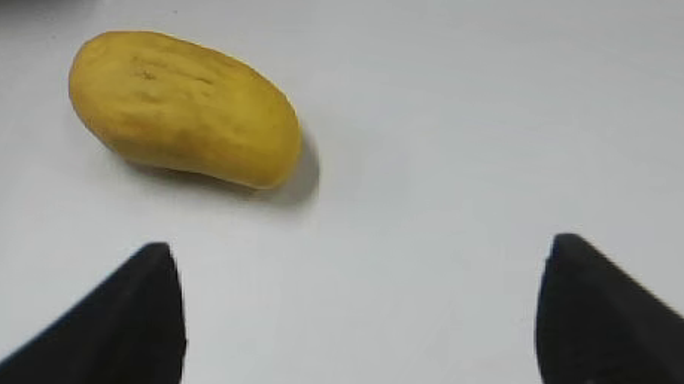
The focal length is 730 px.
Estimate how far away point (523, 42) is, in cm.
39.5
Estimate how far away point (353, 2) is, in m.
0.408
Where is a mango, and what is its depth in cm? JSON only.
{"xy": [182, 109], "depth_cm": 31.5}
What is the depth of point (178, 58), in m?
0.324
